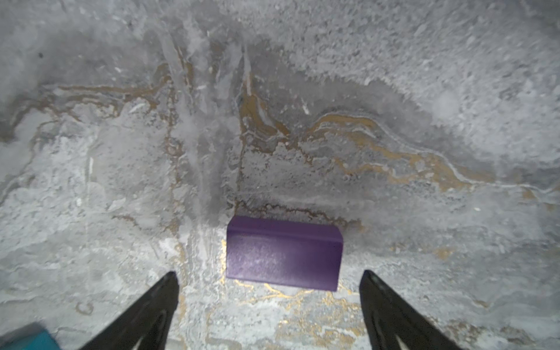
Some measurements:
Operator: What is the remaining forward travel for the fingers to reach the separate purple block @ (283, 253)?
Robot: 0.011 metres.
